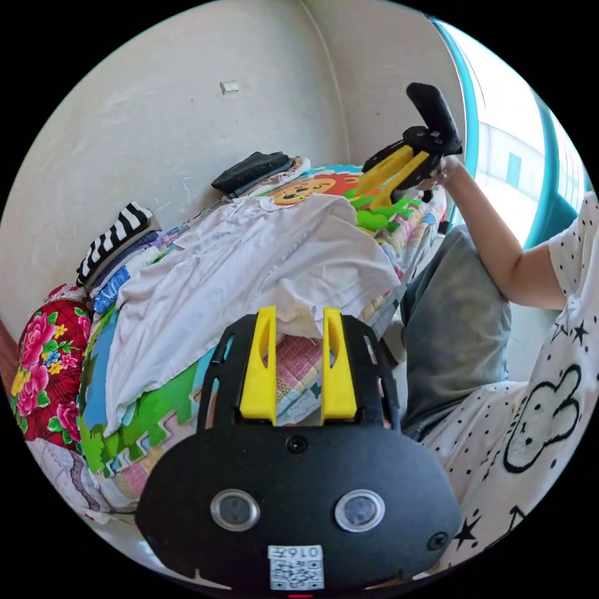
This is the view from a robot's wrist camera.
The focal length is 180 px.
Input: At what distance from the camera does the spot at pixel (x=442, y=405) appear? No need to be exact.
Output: Somewhere near 0.26 meters.
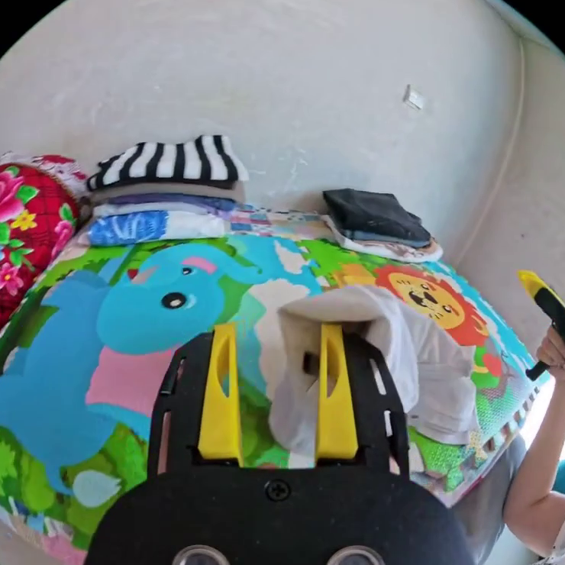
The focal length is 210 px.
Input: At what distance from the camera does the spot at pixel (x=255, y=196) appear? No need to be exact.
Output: Somewhere near 0.95 meters.
